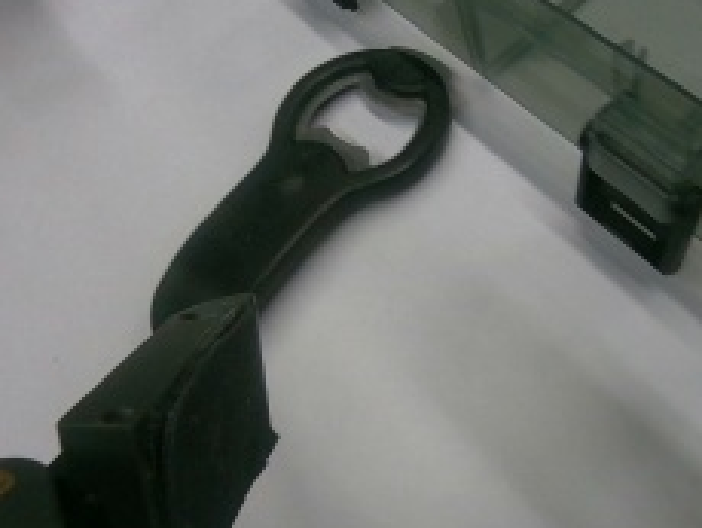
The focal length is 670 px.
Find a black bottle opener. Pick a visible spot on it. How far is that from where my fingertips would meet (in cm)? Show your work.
Where the fingertips would meet: pixel (503, 386), depth ~ 11.2 cm
Black bottle opener: pixel (315, 181), depth ~ 16.0 cm
Forward = object depth - fingertip depth = 16.0 - 11.2 = 4.8 cm
Right of the fingertips ~ -4.1 cm
Down from the fingertips ~ -4.7 cm
Total distance = sqrt(forward**2 + right**2 + down**2) = sqrt(4.8**2 + (-4.1)**2 + (-4.7)**2) = 7.9 cm
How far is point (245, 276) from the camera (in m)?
0.155
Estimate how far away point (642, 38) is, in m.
0.165
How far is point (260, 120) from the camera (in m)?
0.184
